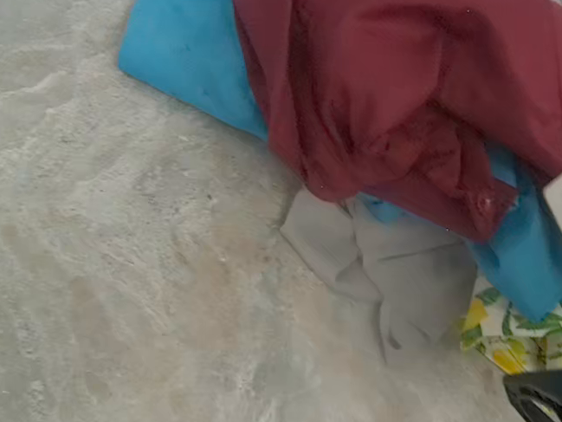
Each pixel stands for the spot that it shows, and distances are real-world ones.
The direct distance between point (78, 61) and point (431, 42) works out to 22.2 cm.
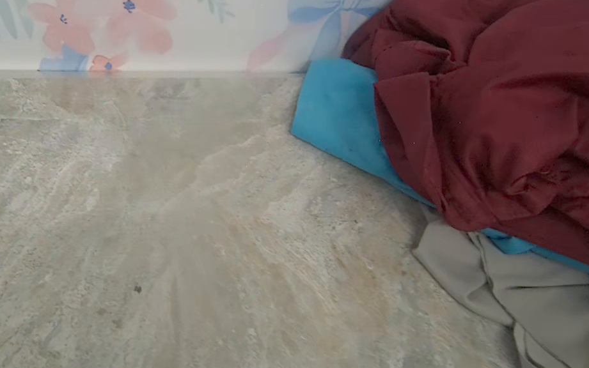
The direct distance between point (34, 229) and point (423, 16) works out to 40.1 cm.
